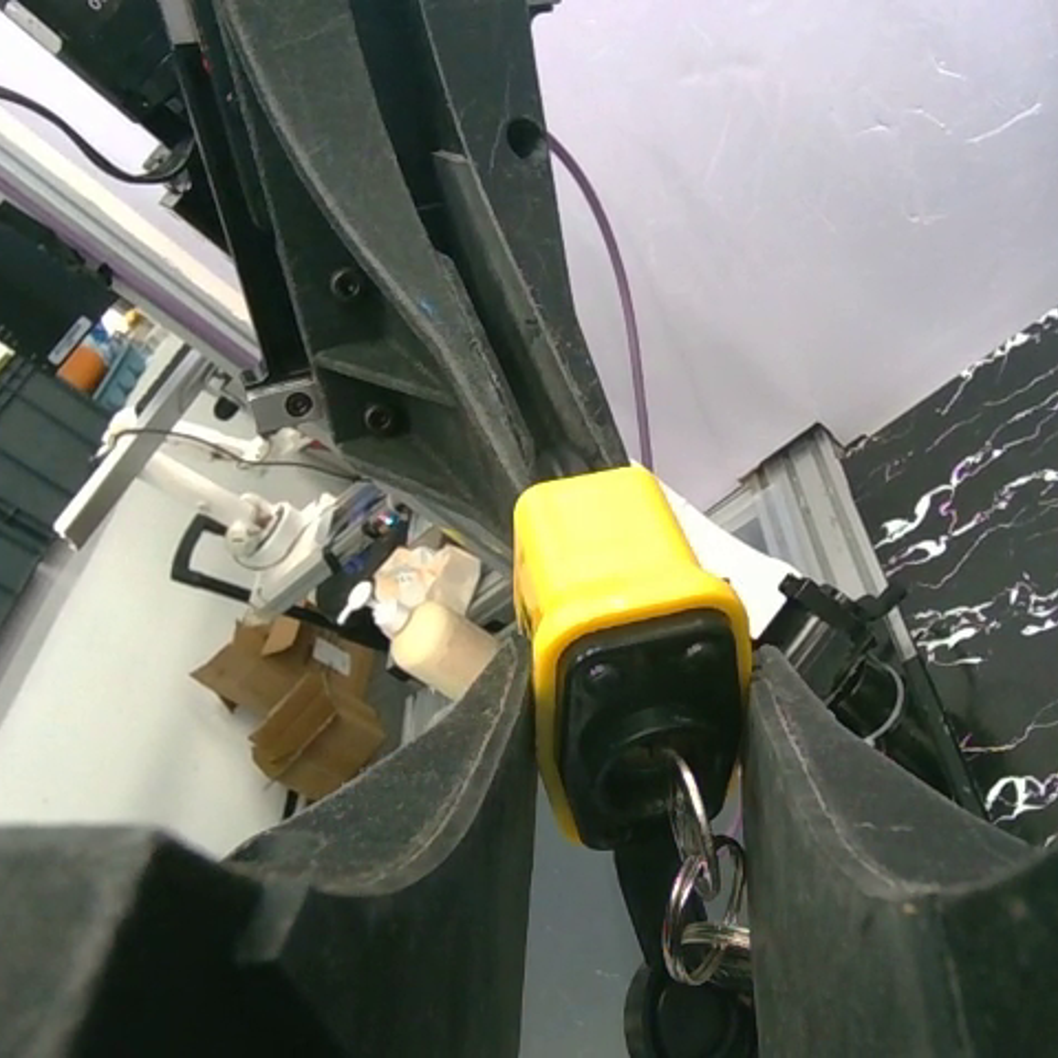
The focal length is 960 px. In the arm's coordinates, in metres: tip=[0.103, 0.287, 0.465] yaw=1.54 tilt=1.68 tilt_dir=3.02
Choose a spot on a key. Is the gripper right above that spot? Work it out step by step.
Key: pixel (684, 801)
Where the gripper would land: right of the image
Gap right in the image ≈ 0.012 m (as if seen from straight overhead; perspective puts the point's pixel left of the landing spot)
Gap up in the image ≈ -0.031 m
Image right, in the arm's axes = (cos(yaw), sin(yaw)) = (cos(1.54), sin(1.54)) = (0.031, 1.000)
Image up, in the arm's axes = (-sin(yaw), cos(yaw)) = (-1.000, 0.031)
Move = gap right × image right + gap up × image up = 0.012 × (0.031, 1.000) + (-0.031) × (-1.000, 0.031) = (0.031, 0.011) m
Goal = tip + move = (0.103, 0.287) + (0.031, 0.011) = (0.134, 0.298) m
Distance to move = √(0.031² + 0.011²) = 0.033 m
Lined up (within 0.02 m)? 0.033 ≥ 0.02, so no
